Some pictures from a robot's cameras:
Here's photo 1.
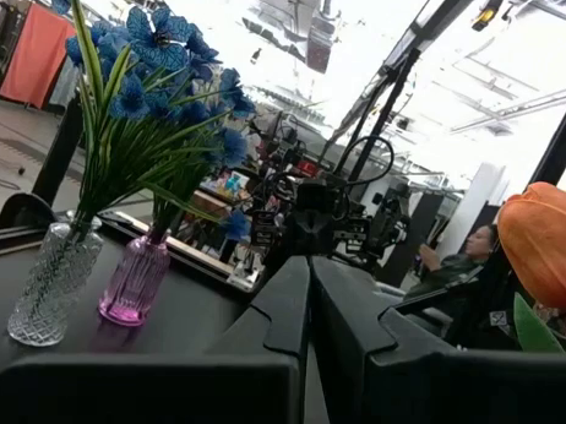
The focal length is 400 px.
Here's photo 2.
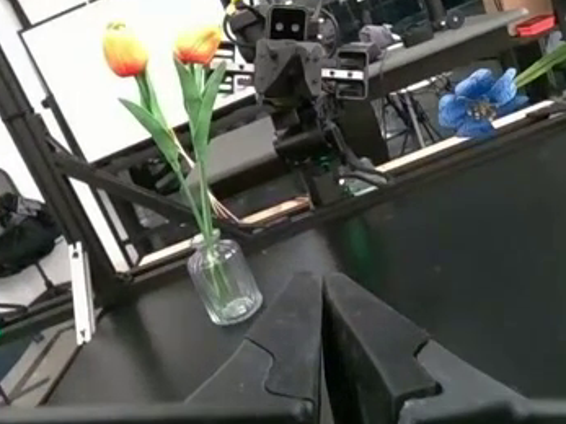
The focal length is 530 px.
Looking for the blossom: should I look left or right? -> right
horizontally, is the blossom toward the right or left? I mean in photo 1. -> left
